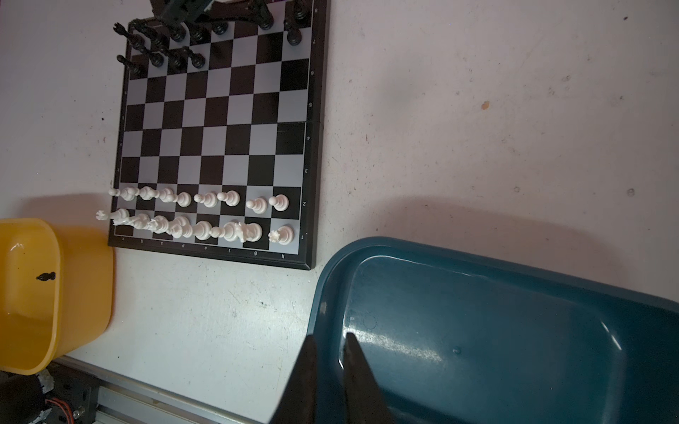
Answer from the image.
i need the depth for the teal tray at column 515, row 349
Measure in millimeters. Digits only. 200
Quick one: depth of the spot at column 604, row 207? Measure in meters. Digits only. 0.193
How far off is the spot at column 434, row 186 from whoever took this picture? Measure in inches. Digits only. 9.0
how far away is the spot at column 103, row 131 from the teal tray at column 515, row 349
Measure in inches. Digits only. 21.7
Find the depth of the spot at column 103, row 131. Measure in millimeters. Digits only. 348
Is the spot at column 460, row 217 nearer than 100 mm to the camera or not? no
